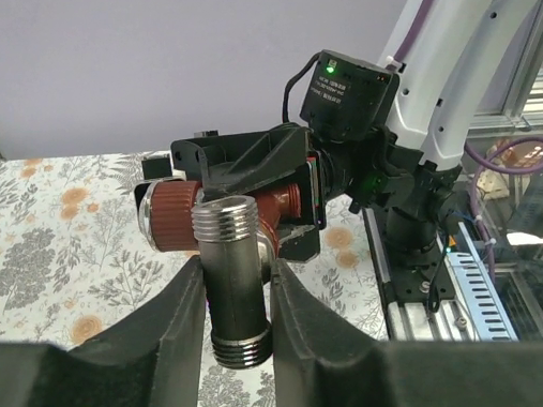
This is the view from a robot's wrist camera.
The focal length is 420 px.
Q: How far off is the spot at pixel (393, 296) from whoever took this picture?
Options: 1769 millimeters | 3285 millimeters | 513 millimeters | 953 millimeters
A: 513 millimeters
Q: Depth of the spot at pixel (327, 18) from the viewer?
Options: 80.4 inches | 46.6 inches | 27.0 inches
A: 27.0 inches
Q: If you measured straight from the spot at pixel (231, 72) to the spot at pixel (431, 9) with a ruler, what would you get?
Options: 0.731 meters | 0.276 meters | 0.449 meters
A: 0.449 meters
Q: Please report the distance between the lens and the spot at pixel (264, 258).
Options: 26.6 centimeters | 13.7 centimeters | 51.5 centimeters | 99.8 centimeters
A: 13.7 centimeters
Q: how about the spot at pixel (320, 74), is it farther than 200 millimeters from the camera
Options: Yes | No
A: Yes
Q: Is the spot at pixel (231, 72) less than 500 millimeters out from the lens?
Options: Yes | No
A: No
